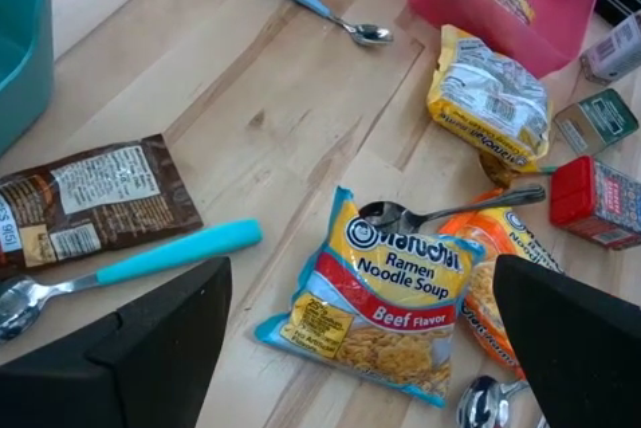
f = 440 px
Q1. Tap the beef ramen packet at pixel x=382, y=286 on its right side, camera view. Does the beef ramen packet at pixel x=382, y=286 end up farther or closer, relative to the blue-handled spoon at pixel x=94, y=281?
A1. Closer

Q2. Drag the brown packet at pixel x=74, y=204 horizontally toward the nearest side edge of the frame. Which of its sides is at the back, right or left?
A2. Right

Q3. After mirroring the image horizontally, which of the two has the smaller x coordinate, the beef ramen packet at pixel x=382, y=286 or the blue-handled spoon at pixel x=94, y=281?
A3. The beef ramen packet

